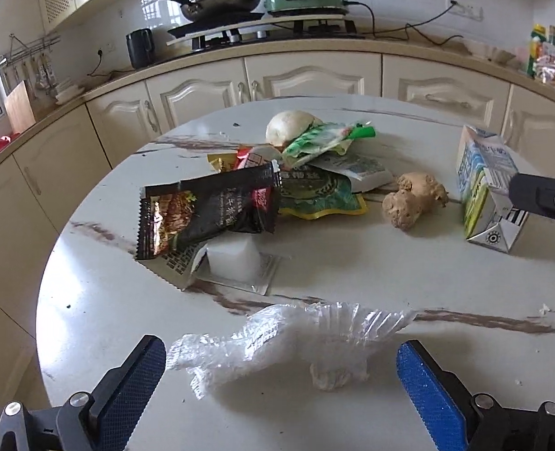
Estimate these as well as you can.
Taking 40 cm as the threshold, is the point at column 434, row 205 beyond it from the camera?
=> No
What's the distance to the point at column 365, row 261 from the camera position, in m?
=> 0.197 m
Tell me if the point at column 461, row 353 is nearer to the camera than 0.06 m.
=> No
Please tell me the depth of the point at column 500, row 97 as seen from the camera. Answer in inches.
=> 24.4 in
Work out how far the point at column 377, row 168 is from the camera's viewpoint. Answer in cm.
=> 26.3 cm
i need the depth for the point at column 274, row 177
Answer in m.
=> 0.221 m
